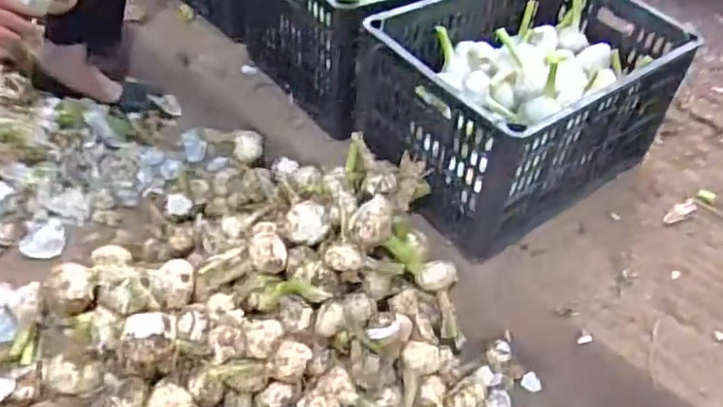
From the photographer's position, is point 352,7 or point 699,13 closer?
point 352,7

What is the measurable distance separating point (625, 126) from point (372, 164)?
390mm

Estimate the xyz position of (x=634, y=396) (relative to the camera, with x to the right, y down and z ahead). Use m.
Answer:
(0.351, 0.248, 0.759)

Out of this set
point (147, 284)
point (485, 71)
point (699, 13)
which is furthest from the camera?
point (699, 13)

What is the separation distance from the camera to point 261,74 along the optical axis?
1124mm

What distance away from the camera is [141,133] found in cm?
118.1

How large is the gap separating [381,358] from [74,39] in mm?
777

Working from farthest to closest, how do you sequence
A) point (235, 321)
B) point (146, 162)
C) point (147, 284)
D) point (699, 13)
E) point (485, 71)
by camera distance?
1. point (699, 13)
2. point (146, 162)
3. point (485, 71)
4. point (147, 284)
5. point (235, 321)

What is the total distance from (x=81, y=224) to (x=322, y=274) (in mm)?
465

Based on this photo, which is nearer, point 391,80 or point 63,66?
point 391,80

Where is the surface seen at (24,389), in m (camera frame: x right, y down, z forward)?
(-0.421, 0.234, 0.808)

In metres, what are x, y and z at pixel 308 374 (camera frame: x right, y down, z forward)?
(-0.067, 0.218, 0.790)

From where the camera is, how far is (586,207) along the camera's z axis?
0.95 m

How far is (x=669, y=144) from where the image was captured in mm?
1071

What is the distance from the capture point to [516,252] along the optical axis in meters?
0.87

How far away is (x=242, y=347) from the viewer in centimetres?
74.7

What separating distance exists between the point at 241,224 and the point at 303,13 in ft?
1.09

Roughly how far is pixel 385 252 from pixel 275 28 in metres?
0.43

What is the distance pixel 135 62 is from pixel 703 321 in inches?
42.06

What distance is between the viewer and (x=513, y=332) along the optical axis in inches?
34.08

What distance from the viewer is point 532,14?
1.01 m

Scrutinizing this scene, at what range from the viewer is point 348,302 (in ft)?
2.65

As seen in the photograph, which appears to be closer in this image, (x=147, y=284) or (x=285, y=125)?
(x=147, y=284)
